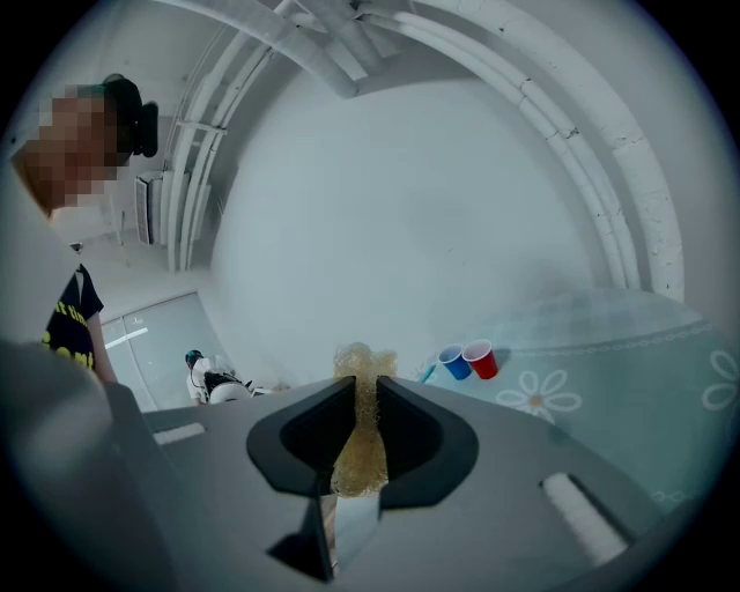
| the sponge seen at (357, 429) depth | 10.2 centimetres |
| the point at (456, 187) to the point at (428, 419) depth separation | 55.0 centimetres |
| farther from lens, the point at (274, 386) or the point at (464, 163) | The point at (274, 386) |
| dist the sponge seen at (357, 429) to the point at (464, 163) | 86.5 centimetres |
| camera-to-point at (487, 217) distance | 59.3 centimetres |
